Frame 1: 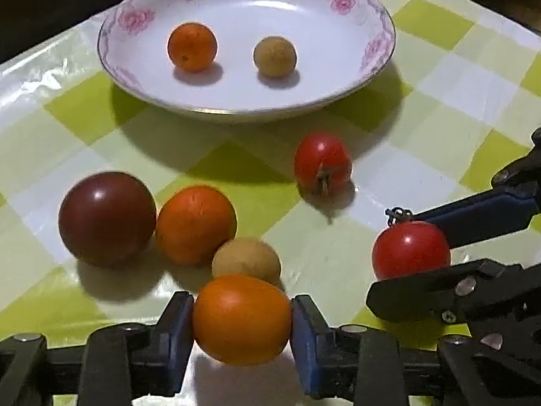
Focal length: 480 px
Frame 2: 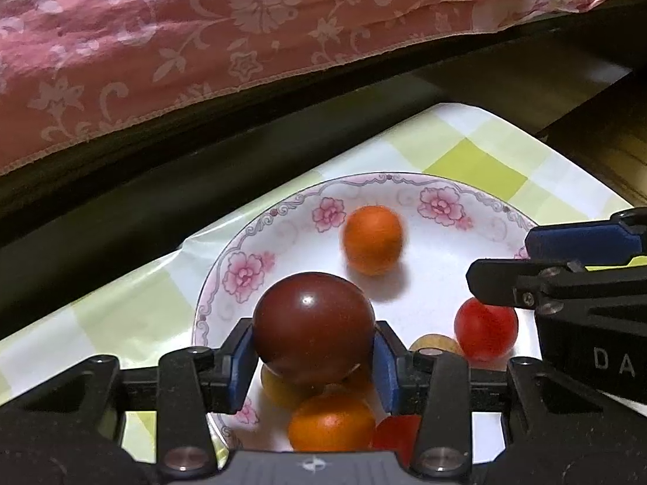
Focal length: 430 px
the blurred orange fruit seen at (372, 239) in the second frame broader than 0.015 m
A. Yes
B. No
A
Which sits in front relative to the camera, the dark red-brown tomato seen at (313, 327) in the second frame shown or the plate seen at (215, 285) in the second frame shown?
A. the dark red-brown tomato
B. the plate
A
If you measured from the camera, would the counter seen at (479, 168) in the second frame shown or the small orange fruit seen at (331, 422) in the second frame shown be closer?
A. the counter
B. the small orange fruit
B
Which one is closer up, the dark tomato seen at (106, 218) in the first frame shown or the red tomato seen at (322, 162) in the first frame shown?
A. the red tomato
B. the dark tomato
B
